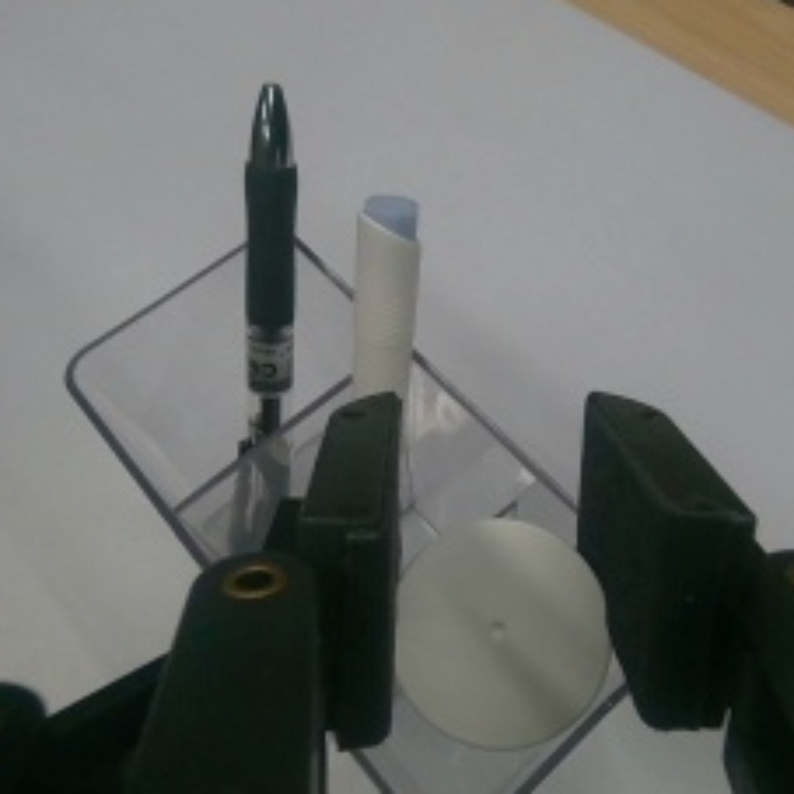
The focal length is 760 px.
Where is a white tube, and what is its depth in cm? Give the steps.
Location: (390, 250)
Edge pixels: (355, 297), (414, 297)
Apparent size = 414 - 355 = 59 px
Real size ≈ 1.2 cm
Depth = focal length · real size / apparent size = 760 · 1.2 / 59 = 15.5 cm
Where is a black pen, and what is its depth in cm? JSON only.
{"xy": [271, 176], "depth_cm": 16.3}
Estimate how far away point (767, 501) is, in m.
0.250
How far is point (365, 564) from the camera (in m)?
0.073
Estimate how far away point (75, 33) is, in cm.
38.4
